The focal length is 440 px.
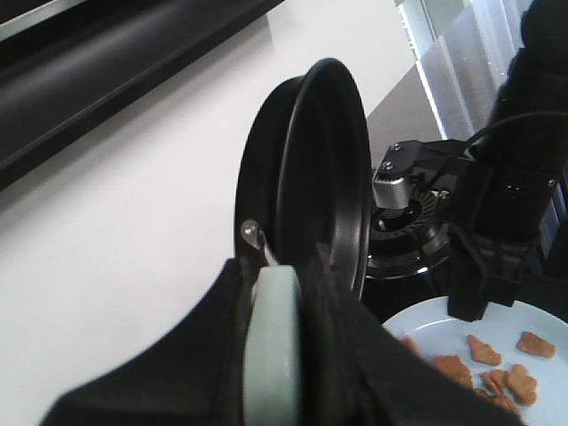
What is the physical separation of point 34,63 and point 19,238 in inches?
7.78

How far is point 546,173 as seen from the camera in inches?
11.49

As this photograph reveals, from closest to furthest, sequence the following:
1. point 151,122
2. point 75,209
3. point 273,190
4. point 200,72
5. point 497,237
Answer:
point 273,190, point 497,237, point 75,209, point 151,122, point 200,72

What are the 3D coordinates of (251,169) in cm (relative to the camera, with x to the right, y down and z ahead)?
(-1.4, -1.9, 18.8)

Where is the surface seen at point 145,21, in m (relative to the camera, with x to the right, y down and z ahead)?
(-0.178, -0.246, 0.558)

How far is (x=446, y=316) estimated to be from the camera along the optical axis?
39.0 centimetres

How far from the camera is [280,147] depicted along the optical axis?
0.186 metres

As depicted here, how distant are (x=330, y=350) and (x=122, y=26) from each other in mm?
559

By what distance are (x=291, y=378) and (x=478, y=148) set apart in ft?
0.892

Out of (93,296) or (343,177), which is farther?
(93,296)

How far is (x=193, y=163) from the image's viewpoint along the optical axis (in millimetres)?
665

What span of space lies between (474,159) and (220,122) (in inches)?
18.30

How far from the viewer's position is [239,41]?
713 millimetres

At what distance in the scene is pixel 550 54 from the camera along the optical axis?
0.254 m

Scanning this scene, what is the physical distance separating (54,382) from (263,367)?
21.91 inches

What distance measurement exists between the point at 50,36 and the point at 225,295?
1.659 feet

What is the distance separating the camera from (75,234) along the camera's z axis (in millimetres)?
555

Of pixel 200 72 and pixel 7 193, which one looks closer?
pixel 7 193

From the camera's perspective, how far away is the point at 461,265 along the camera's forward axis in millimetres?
341

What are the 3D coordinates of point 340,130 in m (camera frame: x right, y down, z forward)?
(0.039, -0.057, 0.299)

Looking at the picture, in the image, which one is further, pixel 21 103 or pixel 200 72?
pixel 200 72

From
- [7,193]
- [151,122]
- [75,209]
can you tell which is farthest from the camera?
[151,122]

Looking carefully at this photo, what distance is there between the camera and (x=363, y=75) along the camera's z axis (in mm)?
937
